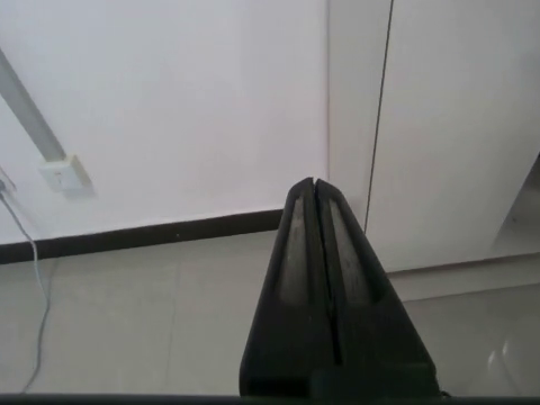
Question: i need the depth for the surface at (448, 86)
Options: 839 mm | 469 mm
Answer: 469 mm

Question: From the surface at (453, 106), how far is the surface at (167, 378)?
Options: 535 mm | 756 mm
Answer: 756 mm

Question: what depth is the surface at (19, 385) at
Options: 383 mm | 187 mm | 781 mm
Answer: 781 mm

